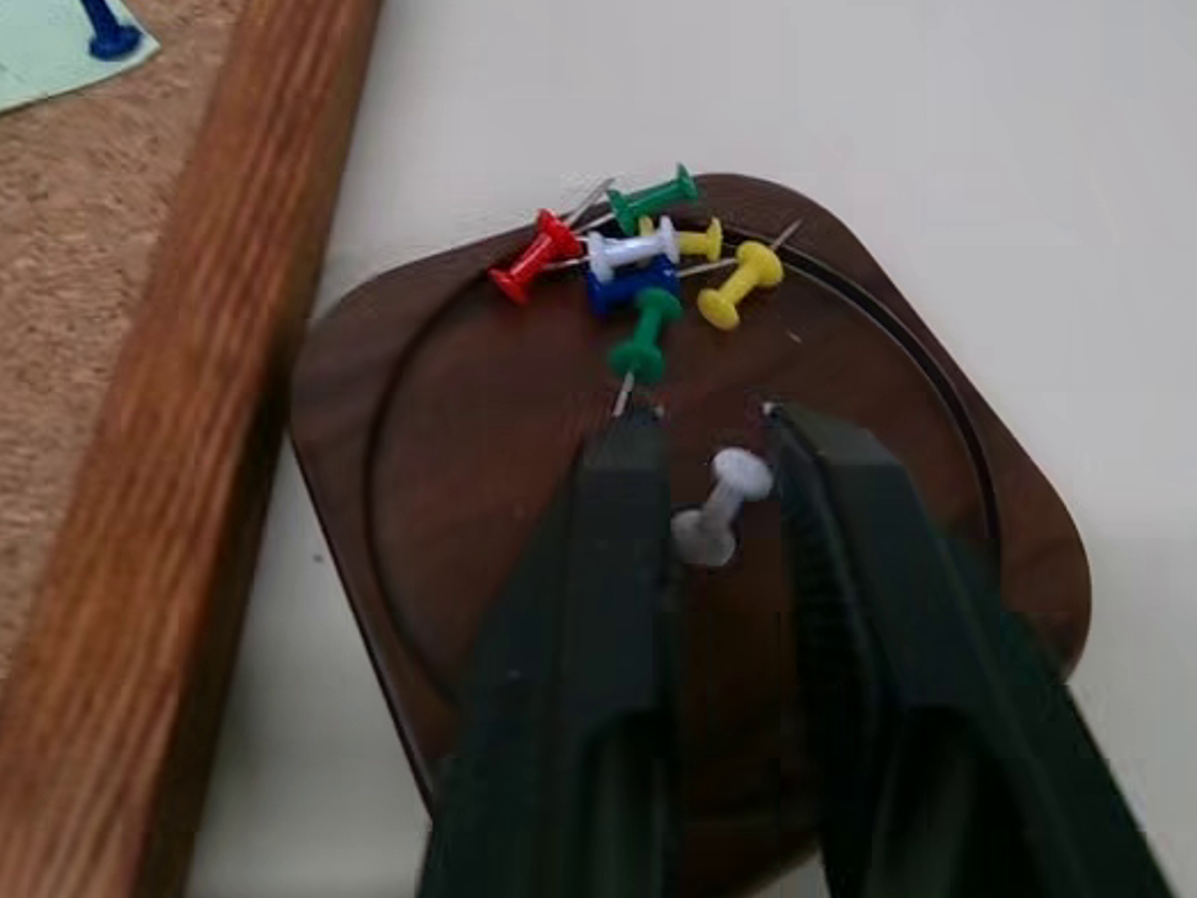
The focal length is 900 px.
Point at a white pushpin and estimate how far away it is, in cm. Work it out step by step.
Position in the image: (717, 502)
Edges: (689, 561), (752, 453)
Apparent size = sqrt((752 - 689)^2 + (561 - 453)^2) = 125 px
True size ≈ 1.6 cm
Depth = focal length * true size / apparent size = 900 * 1.6 / 125 = 11.5 cm
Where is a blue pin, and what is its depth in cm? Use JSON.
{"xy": [104, 12], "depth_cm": 14.2}
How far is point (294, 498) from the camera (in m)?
0.117
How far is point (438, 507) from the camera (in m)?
0.112
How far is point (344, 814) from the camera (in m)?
0.098
